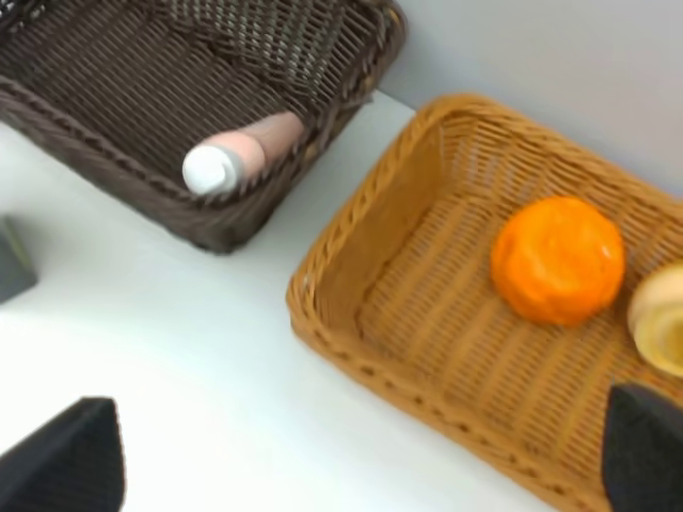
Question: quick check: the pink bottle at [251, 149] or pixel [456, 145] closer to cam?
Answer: The pink bottle at [251, 149].

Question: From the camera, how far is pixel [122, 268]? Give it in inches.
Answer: Approximately 15.8in.

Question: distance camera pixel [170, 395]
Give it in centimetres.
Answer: Approximately 36.8cm.

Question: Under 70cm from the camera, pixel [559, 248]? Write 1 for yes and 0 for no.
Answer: 1

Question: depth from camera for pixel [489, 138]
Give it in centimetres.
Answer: Approximately 39.5cm.

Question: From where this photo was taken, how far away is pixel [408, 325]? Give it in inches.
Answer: Approximately 15.1in.

